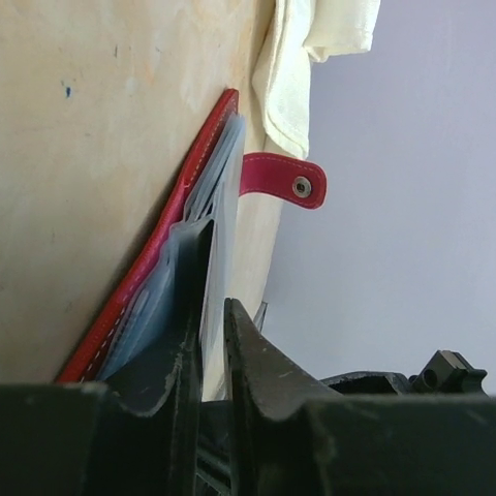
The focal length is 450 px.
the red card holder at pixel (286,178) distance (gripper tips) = 6.7 cm.
